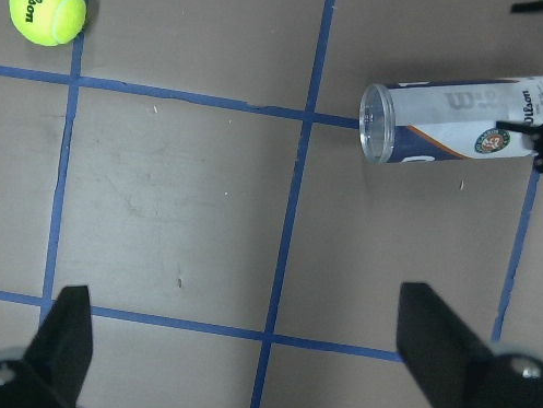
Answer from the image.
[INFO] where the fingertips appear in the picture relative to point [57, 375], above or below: above
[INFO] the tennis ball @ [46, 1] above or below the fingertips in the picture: above
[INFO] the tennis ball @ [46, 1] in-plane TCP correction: left 15.6cm, up 12.4cm
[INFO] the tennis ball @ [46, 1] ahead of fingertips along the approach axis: 30.7cm
